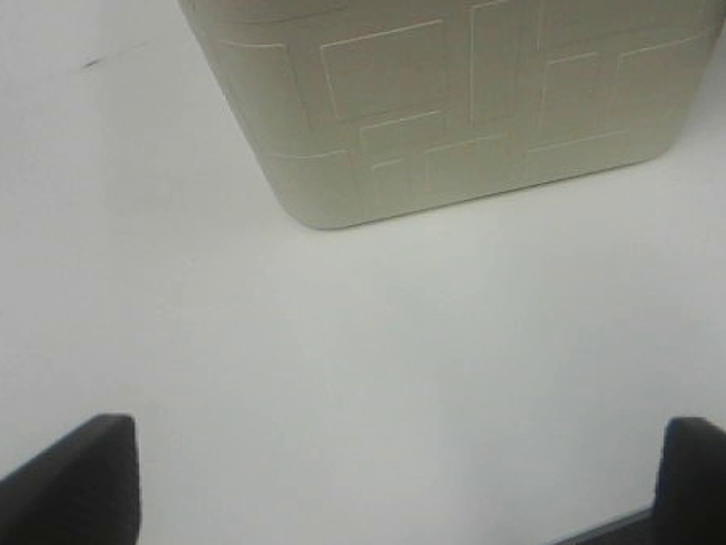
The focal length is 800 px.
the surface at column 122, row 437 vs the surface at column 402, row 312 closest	surface at column 122, row 437
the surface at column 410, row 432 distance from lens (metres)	0.333
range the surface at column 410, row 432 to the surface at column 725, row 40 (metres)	0.285
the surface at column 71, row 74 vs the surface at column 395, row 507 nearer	surface at column 395, row 507
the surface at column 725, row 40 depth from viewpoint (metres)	0.436
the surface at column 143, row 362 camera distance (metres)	0.371
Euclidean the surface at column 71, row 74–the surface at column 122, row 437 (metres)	0.424
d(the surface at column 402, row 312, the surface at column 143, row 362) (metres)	0.120
